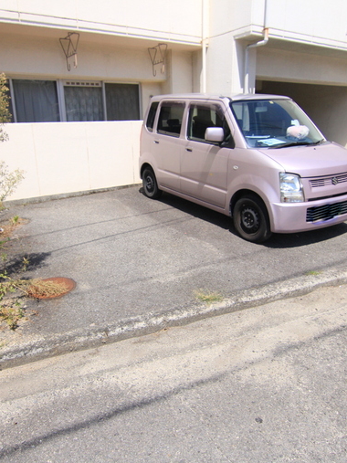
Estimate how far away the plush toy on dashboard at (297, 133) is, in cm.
618.8
